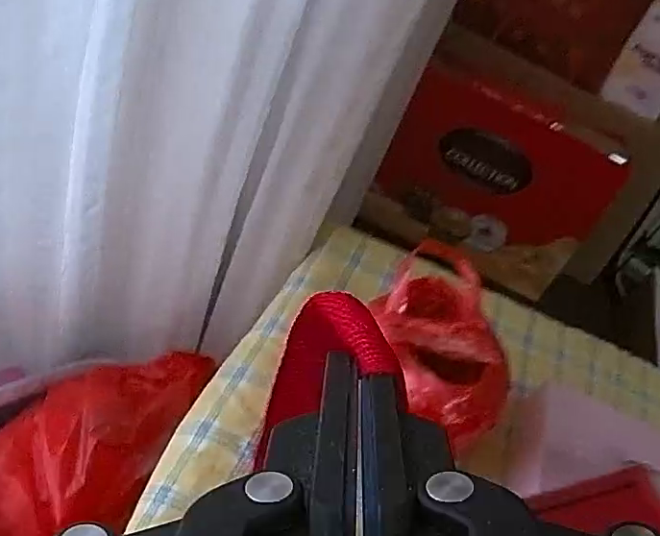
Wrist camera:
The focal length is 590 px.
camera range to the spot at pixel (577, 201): 65.5 centimeters
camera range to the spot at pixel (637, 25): 63.0 centimeters
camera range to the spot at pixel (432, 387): 27.5 centimeters
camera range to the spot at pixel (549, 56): 65.8 centimeters
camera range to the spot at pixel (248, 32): 29.7 centimeters
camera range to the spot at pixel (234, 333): 47.9 centimeters
